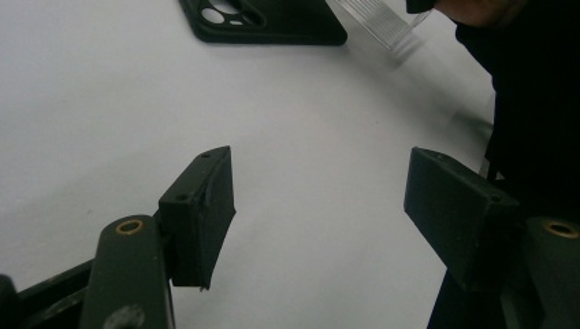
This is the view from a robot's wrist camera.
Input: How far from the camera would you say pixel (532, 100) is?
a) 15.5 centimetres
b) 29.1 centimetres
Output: b) 29.1 centimetres
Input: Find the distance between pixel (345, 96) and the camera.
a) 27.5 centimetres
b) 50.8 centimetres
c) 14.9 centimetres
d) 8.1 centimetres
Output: a) 27.5 centimetres
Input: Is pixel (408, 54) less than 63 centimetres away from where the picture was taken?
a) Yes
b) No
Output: a) Yes
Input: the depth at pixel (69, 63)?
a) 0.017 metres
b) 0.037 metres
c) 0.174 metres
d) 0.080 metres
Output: c) 0.174 metres
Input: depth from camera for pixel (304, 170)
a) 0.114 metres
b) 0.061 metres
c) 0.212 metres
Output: c) 0.212 metres
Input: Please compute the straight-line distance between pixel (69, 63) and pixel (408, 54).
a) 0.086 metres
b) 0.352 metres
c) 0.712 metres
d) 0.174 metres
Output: b) 0.352 metres
